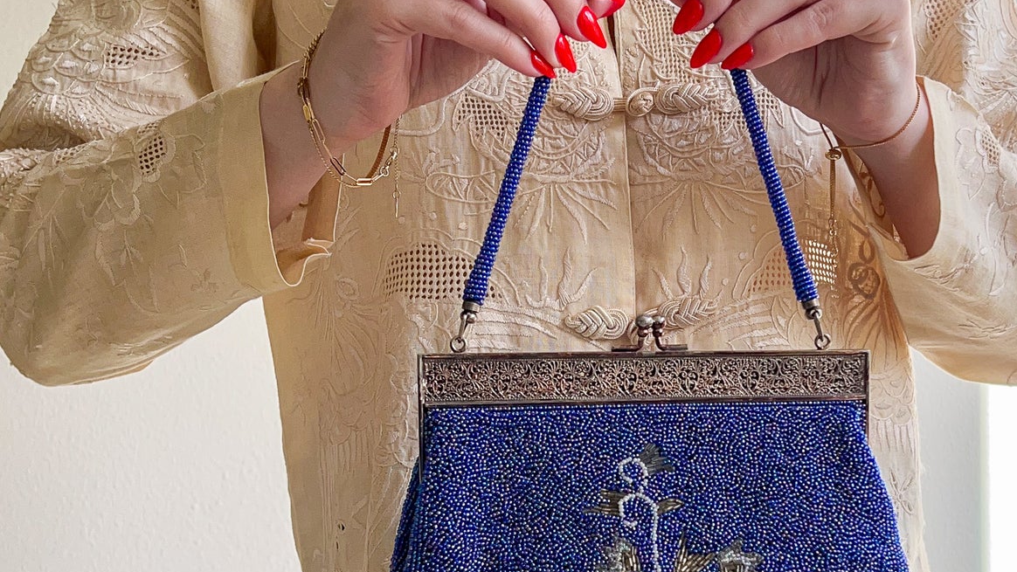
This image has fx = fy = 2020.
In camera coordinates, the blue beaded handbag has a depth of eighty centimetres.
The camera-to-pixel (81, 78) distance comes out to eighty-eight centimetres.
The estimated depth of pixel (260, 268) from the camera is eighty-three centimetres.
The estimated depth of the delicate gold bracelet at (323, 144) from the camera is eighty-one centimetres.
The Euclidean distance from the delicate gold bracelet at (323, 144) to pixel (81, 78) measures fourteen centimetres.
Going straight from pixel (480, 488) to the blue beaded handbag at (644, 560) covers seven centimetres.
